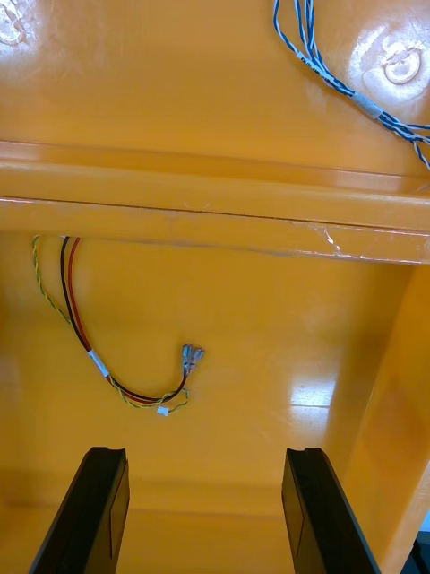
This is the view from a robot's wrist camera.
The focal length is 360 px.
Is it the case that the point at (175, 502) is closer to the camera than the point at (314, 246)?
No.
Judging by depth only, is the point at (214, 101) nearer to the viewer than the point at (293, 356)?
Yes.
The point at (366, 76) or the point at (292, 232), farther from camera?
The point at (366, 76).
